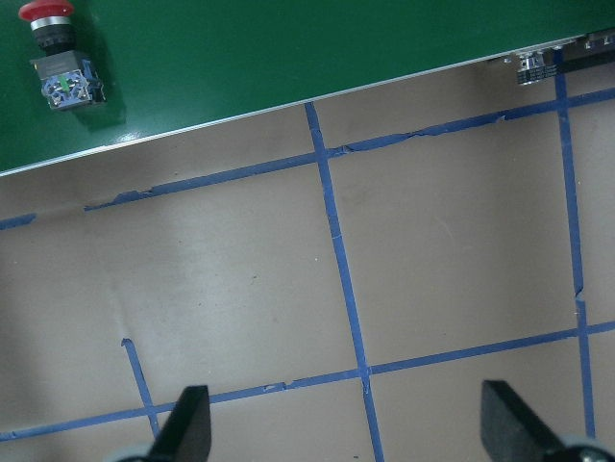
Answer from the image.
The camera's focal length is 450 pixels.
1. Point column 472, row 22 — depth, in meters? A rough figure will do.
Approx. 0.35 m.
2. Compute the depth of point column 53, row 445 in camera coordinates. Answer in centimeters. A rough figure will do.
Approx. 52 cm.
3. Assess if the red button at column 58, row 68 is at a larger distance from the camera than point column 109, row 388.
No.
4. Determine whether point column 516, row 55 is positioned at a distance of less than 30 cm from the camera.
No.
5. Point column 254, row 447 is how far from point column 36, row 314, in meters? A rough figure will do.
Approx. 0.28 m.
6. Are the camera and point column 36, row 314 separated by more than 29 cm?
Yes.
